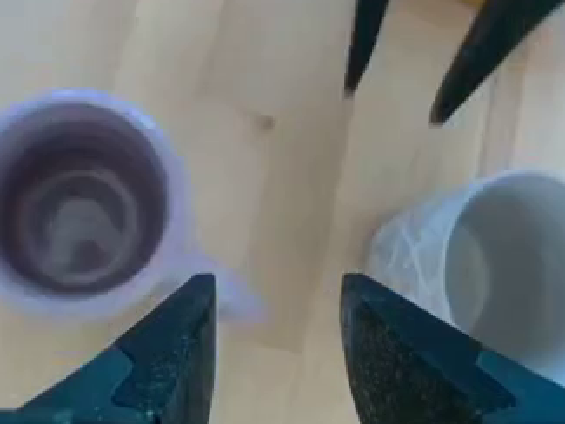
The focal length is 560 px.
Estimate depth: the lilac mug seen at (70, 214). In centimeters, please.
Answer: About 28.2 cm.
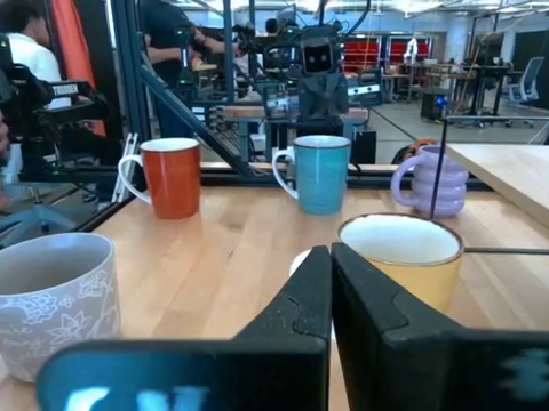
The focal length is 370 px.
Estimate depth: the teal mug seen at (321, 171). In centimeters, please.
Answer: About 59.1 cm.
